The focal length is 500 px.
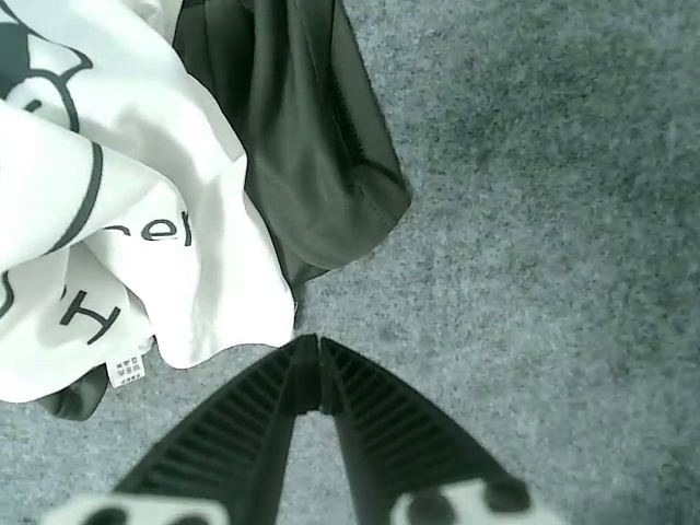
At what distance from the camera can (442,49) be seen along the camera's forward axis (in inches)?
6.43

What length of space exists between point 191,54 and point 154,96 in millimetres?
33

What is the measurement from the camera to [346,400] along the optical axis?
4.19 inches

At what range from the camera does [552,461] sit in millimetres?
198

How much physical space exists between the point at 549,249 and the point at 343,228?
74 millimetres

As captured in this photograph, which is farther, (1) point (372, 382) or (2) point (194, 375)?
(2) point (194, 375)

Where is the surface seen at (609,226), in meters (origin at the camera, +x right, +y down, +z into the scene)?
(0.095, -0.011, 0.177)

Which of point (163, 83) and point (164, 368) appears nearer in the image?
point (163, 83)

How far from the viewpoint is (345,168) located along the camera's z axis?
0.17 meters

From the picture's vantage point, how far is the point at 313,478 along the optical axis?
0.687 ft

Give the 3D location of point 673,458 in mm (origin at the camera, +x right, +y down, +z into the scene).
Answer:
(131, 79, 196)

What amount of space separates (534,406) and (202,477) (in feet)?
0.49

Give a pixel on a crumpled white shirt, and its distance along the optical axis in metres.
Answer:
(121, 219), 0.133 metres

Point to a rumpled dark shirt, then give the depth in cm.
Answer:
(312,143), 16.2 cm

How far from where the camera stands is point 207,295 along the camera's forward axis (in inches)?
6.70

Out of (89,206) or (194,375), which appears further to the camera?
(194,375)

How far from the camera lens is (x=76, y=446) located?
0.22 m

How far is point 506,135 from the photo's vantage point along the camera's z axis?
0.17m

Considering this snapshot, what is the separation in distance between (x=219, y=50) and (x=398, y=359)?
4.96 inches
